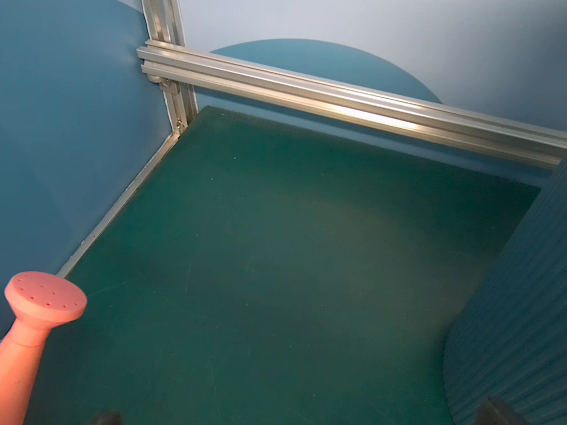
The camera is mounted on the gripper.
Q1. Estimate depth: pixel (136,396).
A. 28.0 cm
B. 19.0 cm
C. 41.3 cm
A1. A

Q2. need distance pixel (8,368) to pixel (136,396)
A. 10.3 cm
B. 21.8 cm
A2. A

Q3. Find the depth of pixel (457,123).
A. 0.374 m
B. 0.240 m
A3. A

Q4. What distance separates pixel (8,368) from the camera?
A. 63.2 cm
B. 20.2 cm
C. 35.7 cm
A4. B

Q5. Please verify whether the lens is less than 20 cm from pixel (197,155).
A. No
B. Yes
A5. A

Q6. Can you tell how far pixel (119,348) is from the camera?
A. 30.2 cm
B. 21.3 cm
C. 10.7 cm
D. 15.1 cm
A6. A

